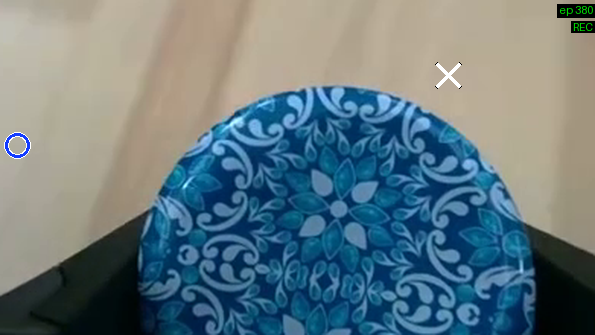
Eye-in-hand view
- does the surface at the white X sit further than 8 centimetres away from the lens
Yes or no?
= Yes.
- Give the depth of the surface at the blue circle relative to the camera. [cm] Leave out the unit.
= 13.8
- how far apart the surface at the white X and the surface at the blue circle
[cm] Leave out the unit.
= 12.6
